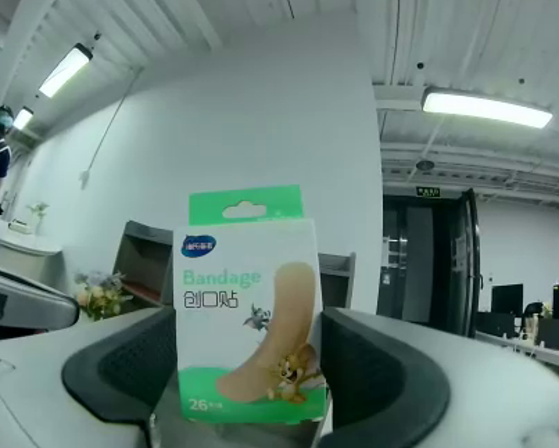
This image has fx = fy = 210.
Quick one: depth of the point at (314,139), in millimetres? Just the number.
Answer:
763
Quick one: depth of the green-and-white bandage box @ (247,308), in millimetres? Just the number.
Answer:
87
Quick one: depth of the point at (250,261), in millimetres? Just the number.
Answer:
92
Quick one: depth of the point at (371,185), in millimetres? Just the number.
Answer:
668
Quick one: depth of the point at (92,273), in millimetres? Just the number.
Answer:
548
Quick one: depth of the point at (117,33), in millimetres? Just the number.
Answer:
1049
